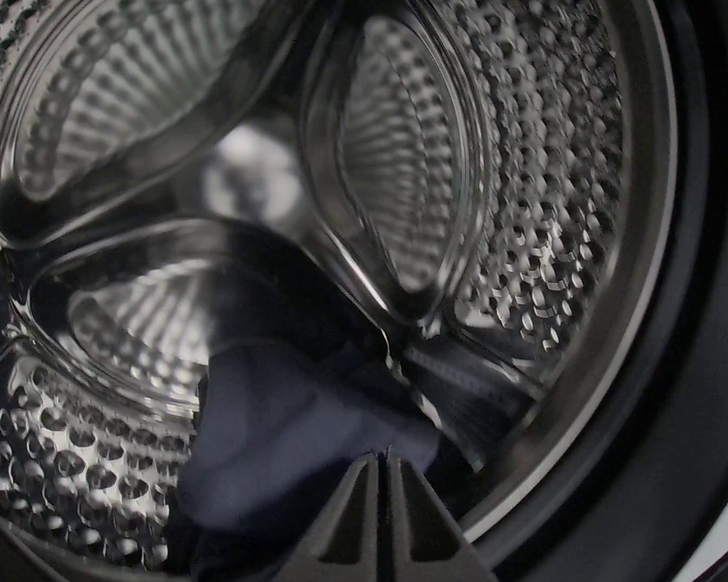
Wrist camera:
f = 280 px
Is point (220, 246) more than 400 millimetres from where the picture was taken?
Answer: no
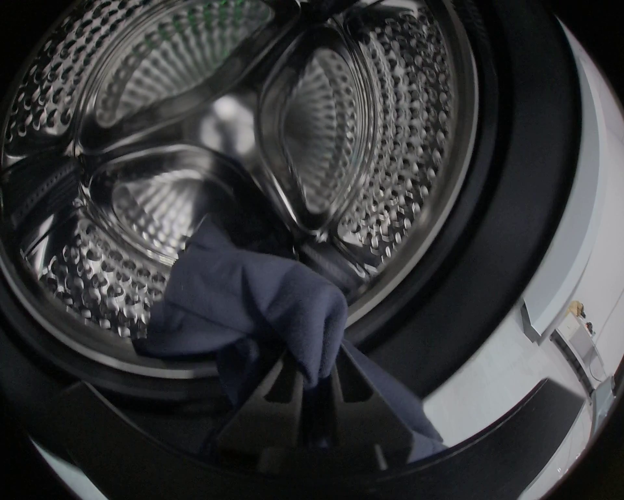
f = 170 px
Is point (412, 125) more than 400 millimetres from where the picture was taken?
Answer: no
